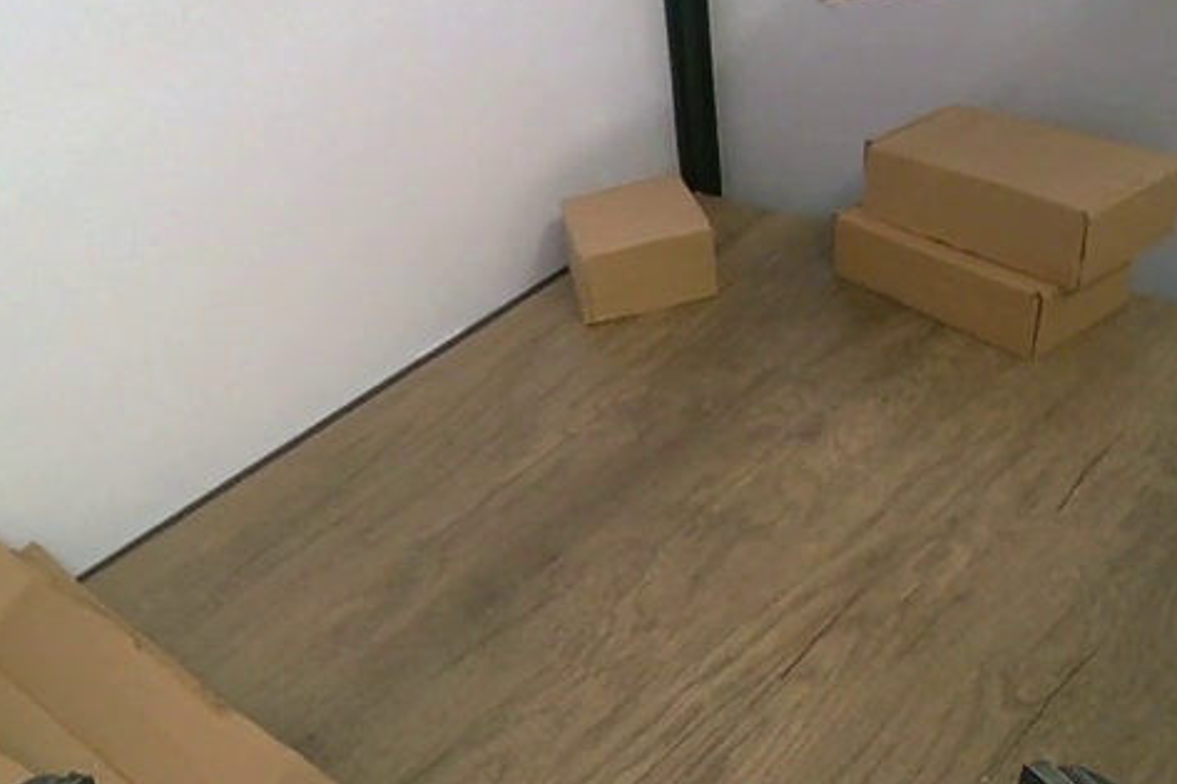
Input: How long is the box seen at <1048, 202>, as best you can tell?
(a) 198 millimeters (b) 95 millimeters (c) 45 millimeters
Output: a
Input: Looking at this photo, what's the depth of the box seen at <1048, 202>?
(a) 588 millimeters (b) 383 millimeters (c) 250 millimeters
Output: a
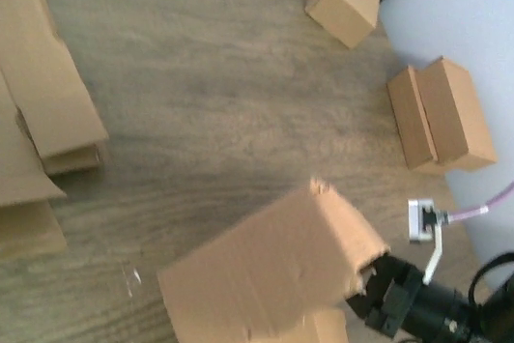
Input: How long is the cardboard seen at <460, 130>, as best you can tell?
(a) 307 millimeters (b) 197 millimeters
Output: b
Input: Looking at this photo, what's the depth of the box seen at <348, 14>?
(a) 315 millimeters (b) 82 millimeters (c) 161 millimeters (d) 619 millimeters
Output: d
